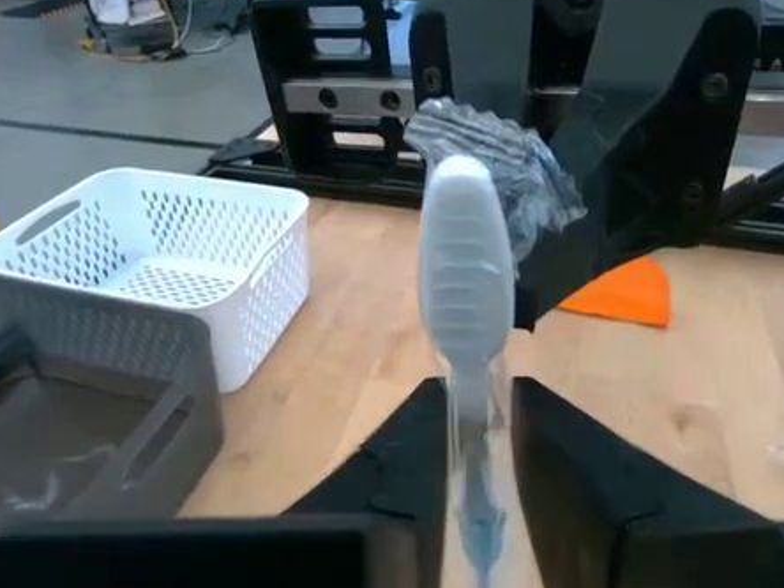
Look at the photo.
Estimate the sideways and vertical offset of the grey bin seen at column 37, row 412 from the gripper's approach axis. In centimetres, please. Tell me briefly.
Go 26.7 cm to the left and 14.6 cm down.
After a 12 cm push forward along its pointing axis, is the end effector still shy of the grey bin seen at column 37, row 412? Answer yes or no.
yes
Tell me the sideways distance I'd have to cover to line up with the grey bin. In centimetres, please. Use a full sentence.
Laterally, the grey bin lies away from the gripper tips by 26.7 cm to the left.
